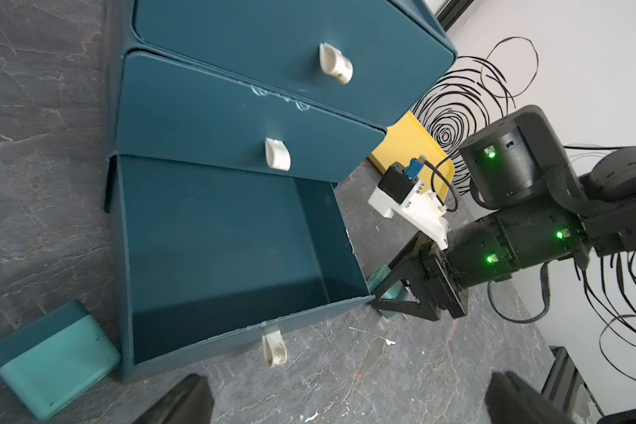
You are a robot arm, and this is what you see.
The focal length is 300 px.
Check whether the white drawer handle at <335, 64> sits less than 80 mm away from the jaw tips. No
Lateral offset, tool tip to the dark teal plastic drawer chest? 107 mm left
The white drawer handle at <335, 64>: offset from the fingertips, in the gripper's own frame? 7 mm left, 83 mm up and 117 mm forward
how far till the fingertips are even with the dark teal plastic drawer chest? 172 mm
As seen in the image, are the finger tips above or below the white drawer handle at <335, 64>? Below
